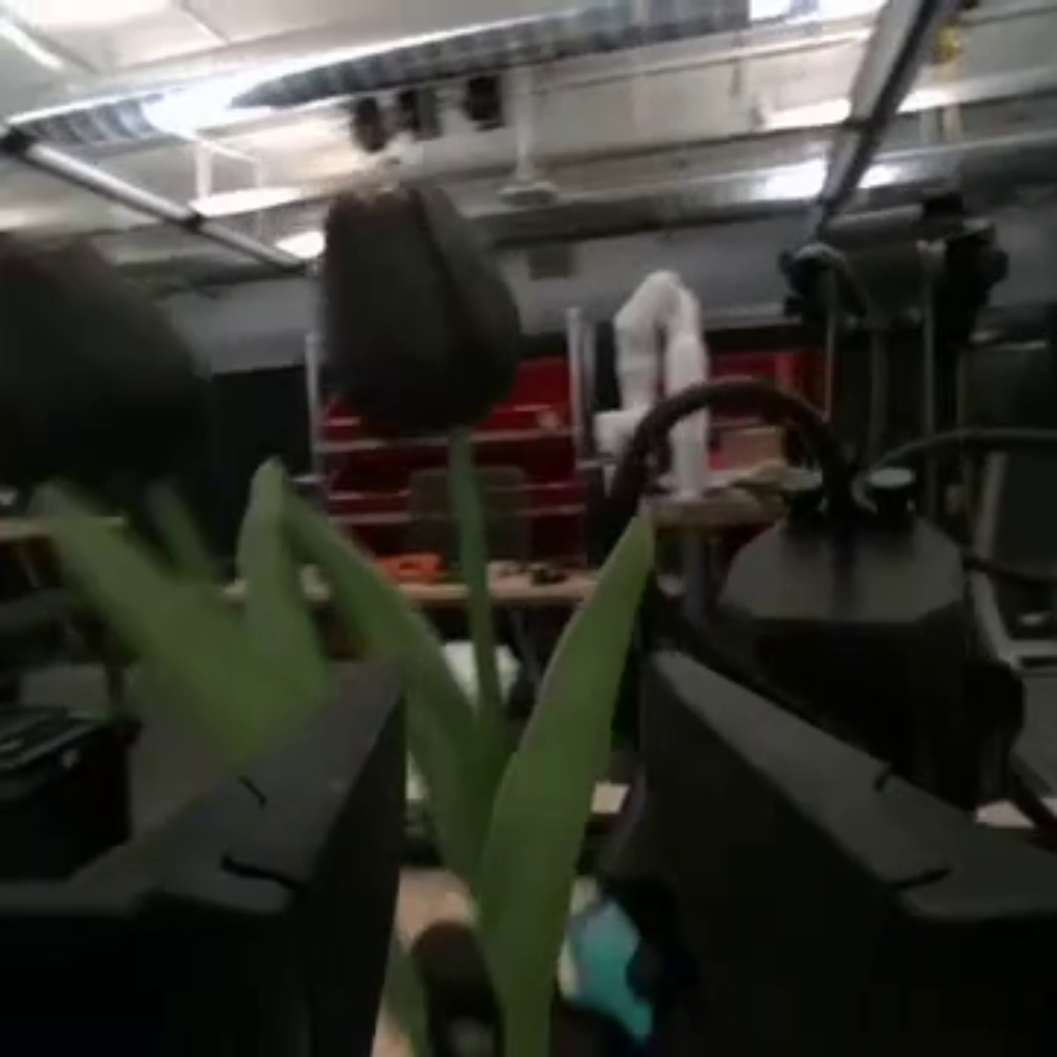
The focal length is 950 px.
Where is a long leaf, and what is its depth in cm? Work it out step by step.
Position in the image: (541, 805)
Edge pixels: (507, 772), (590, 790)
Size in the image = √((590 - 507)² + (790 - 772)²) = 85 px
Real size ≈ 1.5 cm
Distance = focal length · real size / size in the image = 950 · 1.5 / 85 = 16.8 cm
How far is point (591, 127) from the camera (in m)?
4.277
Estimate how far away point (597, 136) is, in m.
4.275
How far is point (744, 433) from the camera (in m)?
2.709
